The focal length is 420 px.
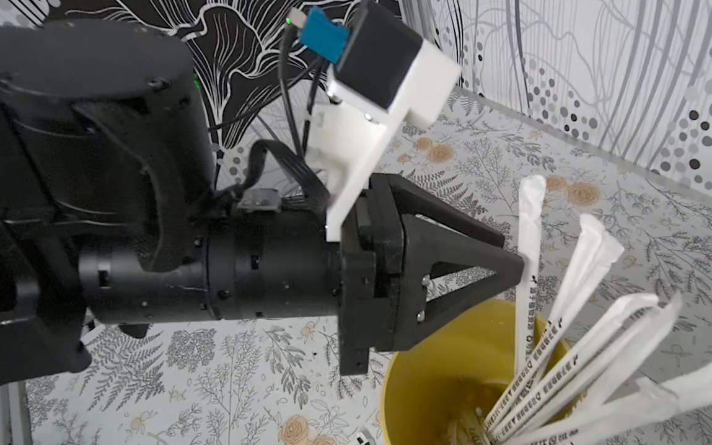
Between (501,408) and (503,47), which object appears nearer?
(501,408)

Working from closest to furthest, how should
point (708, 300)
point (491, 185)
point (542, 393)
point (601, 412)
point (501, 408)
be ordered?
point (601, 412)
point (542, 393)
point (501, 408)
point (708, 300)
point (491, 185)

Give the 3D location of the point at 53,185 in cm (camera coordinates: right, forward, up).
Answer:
(-10.0, 16.6, 1.1)

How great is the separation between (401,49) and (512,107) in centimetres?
55.2

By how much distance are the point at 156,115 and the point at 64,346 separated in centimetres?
10.2

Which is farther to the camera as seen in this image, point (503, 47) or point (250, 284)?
point (503, 47)

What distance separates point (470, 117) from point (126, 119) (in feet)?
1.902

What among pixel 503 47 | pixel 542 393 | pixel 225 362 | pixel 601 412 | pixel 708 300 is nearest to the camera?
pixel 601 412

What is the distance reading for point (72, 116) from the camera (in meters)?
0.147

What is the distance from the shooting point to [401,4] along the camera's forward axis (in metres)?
0.717

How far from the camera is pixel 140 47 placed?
16.2 cm

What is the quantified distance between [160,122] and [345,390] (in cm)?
33.2

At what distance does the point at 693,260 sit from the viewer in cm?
37.3

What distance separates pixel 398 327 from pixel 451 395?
14.5 centimetres

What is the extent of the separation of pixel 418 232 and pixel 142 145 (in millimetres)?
108

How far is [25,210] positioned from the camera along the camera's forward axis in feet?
0.570

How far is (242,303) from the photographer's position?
202mm

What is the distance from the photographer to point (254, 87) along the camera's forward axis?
0.662 metres

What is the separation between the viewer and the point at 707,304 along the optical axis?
0.340 metres

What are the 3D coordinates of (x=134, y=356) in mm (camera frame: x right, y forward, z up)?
(-256, 549, -152)

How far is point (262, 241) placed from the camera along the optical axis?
0.197m

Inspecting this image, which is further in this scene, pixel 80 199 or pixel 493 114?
pixel 493 114

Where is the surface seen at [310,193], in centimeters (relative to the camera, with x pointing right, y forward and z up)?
(-1.8, 18.9, 1.1)
